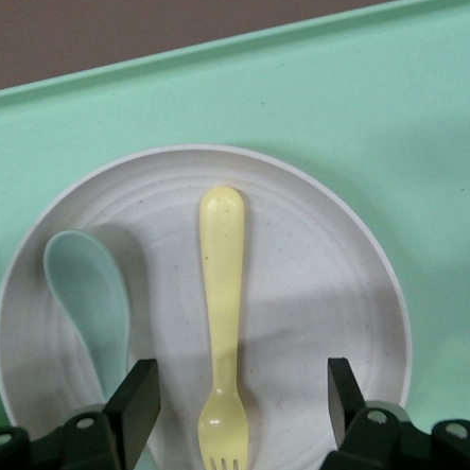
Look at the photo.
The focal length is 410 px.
### If a divider is placed between the spoon seen at x=88, y=288 and the fork seen at x=222, y=288, on which side of it in the image does the fork seen at x=222, y=288 end up, left or right?
Right.

### Which side of the fork seen at x=222, y=288, right or left as the camera sees it, would you poke so that it slides closer to the spoon seen at x=88, y=288?
Right.

